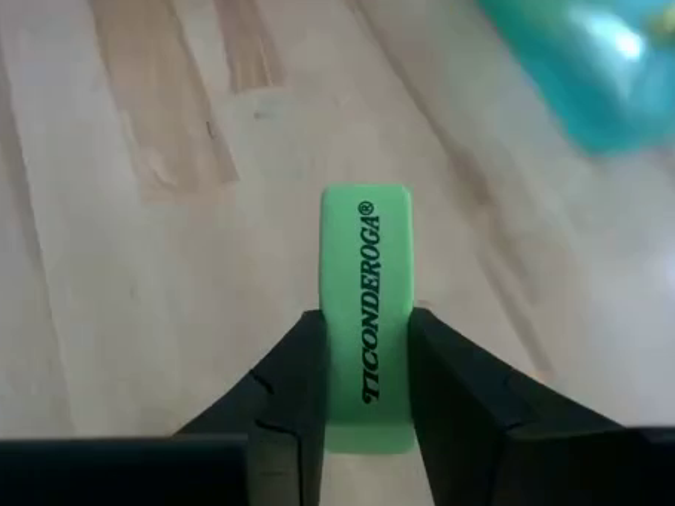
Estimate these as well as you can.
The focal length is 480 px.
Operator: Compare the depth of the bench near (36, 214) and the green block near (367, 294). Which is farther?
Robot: the bench
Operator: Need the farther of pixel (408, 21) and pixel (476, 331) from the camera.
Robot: pixel (408, 21)
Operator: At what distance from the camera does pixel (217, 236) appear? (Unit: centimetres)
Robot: about 20.7 centimeters
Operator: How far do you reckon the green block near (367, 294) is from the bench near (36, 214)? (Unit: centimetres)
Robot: about 16.7 centimeters
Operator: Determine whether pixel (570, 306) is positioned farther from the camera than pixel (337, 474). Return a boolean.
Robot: true
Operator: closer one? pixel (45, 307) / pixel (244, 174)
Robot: pixel (45, 307)
